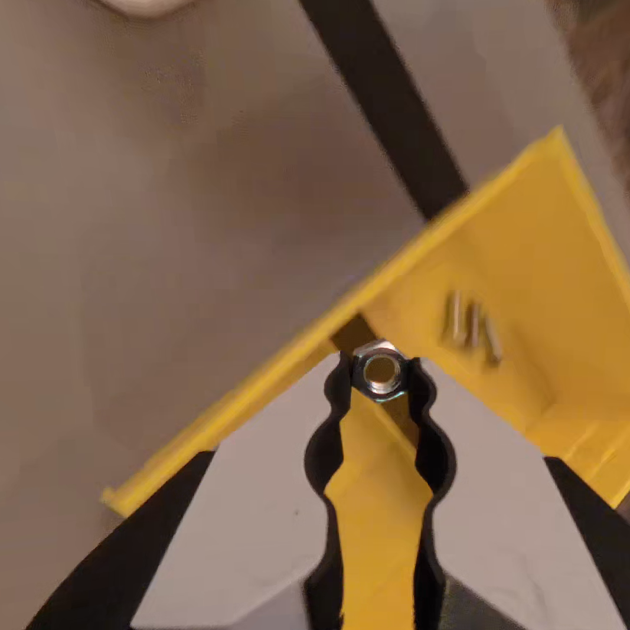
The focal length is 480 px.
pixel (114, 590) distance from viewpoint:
6.6 centimetres.
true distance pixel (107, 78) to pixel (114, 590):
28.6 centimetres.
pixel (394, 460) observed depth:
32.9 centimetres.
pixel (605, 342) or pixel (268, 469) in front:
Pixel (268, 469).
